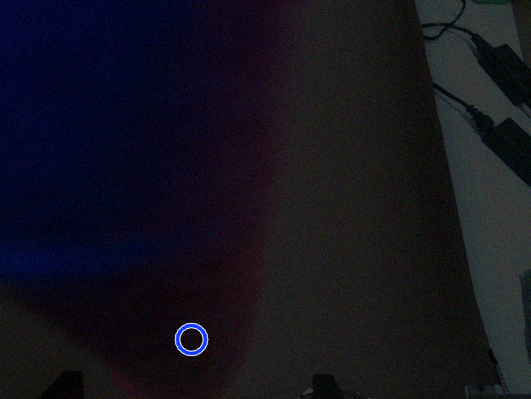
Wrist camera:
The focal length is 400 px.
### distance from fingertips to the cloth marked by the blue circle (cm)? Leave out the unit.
13.0

